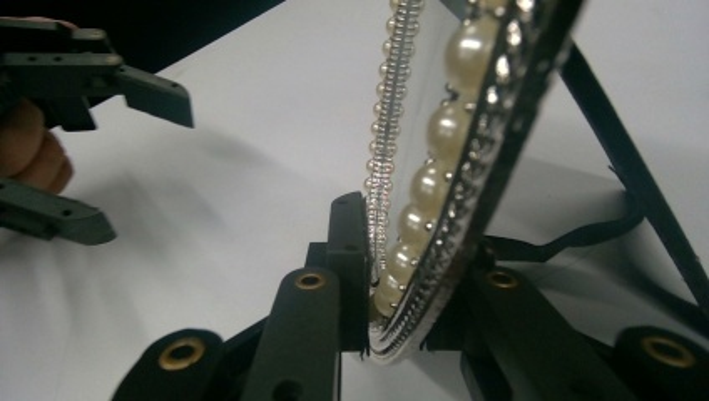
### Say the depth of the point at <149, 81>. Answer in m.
approximately 0.194 meters

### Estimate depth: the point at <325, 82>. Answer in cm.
approximately 29.3 centimeters

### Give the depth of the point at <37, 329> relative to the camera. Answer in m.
approximately 0.185 meters

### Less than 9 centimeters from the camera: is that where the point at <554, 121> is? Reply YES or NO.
NO

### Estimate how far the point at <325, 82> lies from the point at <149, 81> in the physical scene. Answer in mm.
approximately 135 millimeters

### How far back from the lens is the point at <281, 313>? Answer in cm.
approximately 6.1 centimeters

